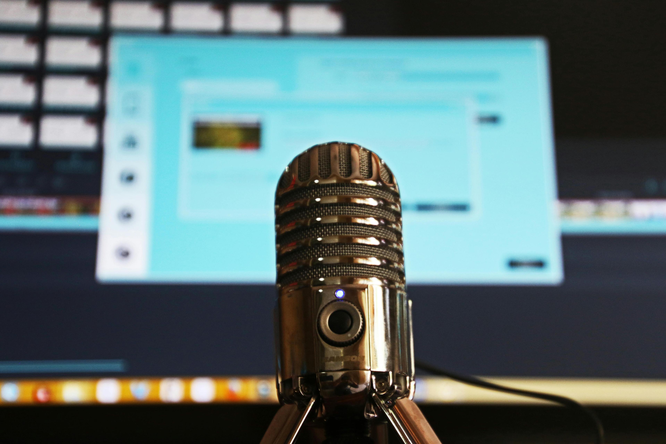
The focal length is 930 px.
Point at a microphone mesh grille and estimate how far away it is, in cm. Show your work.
Pixel: (339, 217)
Edge pixels: (329, 143), (345, 276)
Apparent size = sqrt((345 - 329)^2 + (276 - 143)^2) = 134 px
Physical size: about 5.2 cm
Depth = focal length * physical size / apparent size = 930 * 5.2 / 134 = 36.1 cm
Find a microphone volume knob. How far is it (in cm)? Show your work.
Pixel: (340, 323)
Edge pixels: (321, 308), (358, 337)
Apparent size = sqrt((358 - 321)^2 + (337 - 308)^2) = 47 px
Physical size: about 1.8 cm
Depth = focal length * physical size / apparent size = 930 * 1.8 / 47 = 35.6 cm
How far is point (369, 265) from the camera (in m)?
0.357
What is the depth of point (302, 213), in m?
0.361
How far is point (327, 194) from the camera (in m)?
0.359
